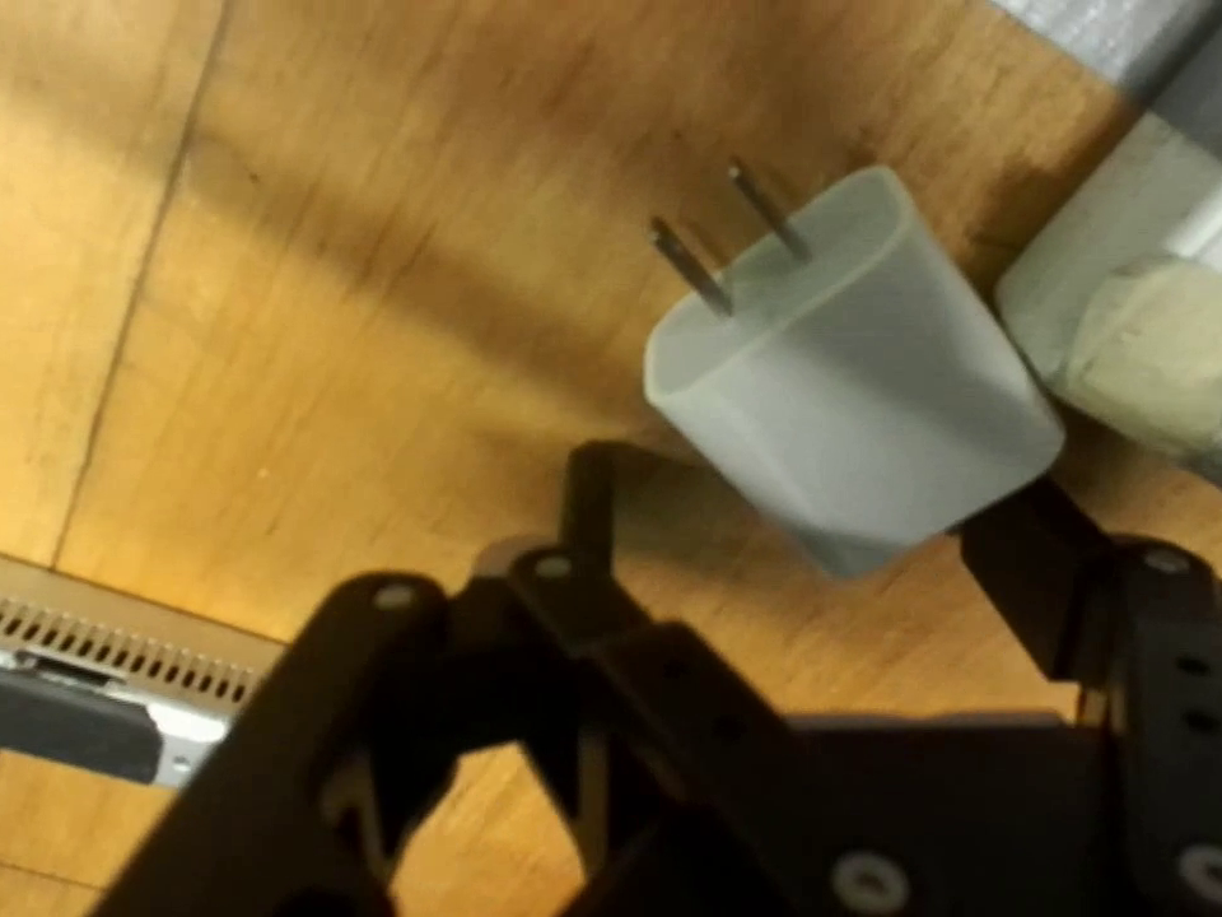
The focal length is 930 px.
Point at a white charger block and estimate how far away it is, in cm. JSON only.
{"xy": [857, 399], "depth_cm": 12.2}
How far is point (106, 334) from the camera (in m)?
0.146
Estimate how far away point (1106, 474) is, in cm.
16.0
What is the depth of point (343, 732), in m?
0.090
